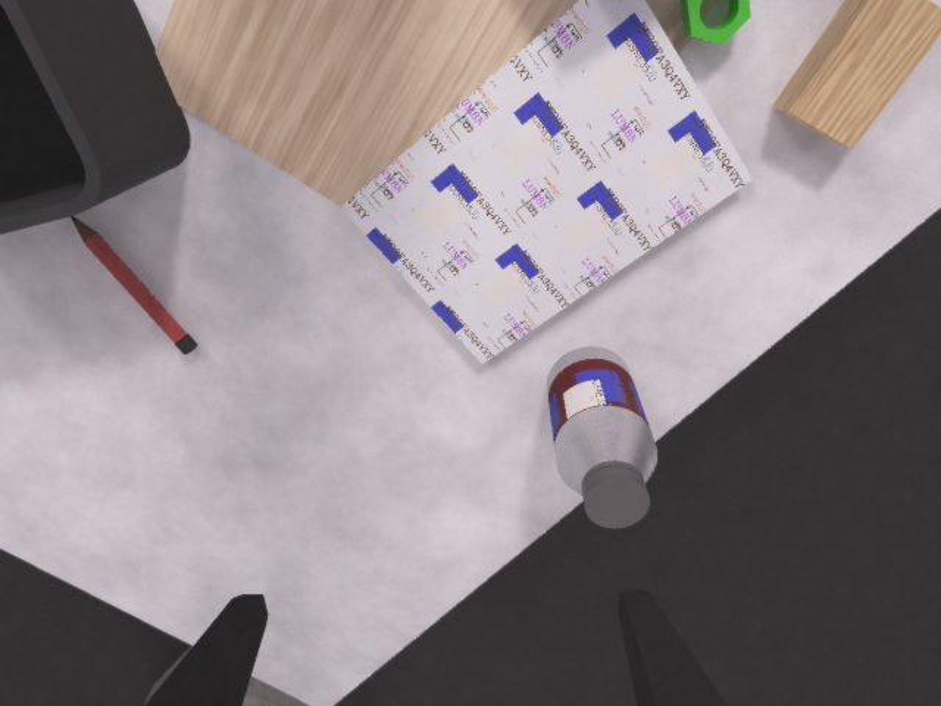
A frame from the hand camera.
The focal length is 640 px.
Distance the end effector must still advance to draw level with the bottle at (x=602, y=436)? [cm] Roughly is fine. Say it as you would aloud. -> sixteen centimetres
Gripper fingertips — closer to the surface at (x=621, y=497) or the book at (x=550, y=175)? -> the surface at (x=621, y=497)
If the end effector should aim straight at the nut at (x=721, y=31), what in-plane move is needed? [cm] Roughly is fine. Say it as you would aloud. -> twelve centimetres to the right, then ten centimetres up
